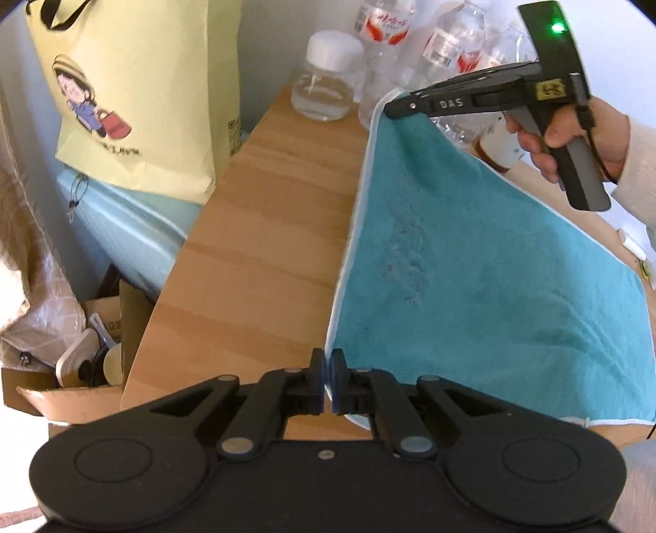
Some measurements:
(1) Are the camera and the spot at pixel (x=206, y=168) separated by more than 70 cm? Yes or no?
Solution: No
(2) The wooden table near (x=263, y=254) — depth? No need to be exact.
Solution: About 25 cm from the camera.
(3) What's the camera depth reading for the teal towel near (x=484, y=279)? No need to be exact.
Solution: Its depth is about 29 cm.
(4) i need the depth for the spot at pixel (x=248, y=193)
No need to be exact.
Solution: Close to 28 cm.
(5) What distance is the yellow paper bag near (x=135, y=90) from the camera at? No need to be exact.
Solution: 21 cm, roughly.
(6) which one closer to camera, the spot at pixel (x=481, y=140) or the spot at pixel (x=468, y=98)?
Solution: The spot at pixel (x=468, y=98) is closer.
(7) Estimate how far from the lens the spot at pixel (x=488, y=425) is. No need to be exact.
Solution: 6 cm from the camera.
(8) Calculate the distance from the yellow paper bag near (x=135, y=90) to the teal towel near (x=484, y=279). No need to be exact.
Solution: It's about 40 cm.
